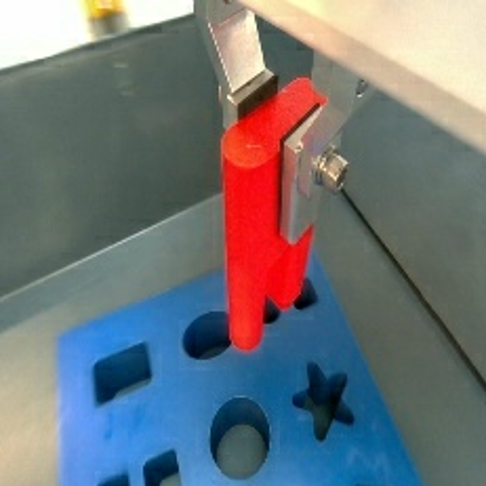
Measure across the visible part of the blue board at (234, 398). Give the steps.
Real span ≈ 23.9 cm
Endpoints: (59, 398), (379, 398)
Apparent span = 379 − 59 = 320 px
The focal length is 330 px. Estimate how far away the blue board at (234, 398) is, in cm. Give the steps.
Depth = focal length × real span ÷ apparent span = 330 × 23.9 ÷ 320 = 24.6 cm
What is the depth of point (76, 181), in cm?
33.0
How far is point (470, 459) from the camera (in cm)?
27.3
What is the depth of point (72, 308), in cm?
33.6
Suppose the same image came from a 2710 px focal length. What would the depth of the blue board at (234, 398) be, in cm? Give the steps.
Depth = focal length × real span ÷ apparent span = 2710 × 23.9 ÷ 320 = 202.4 cm
